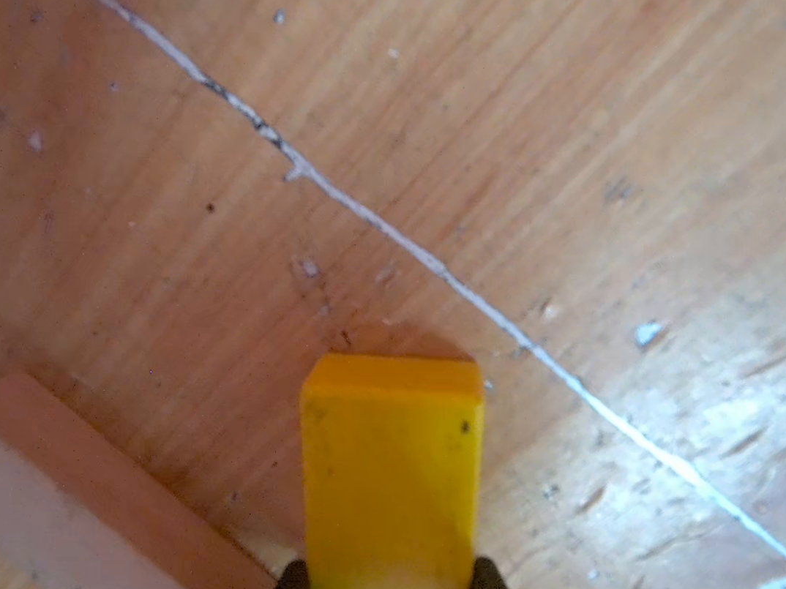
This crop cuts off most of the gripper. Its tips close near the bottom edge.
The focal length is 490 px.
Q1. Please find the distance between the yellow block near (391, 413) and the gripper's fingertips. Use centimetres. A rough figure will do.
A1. 4 cm.

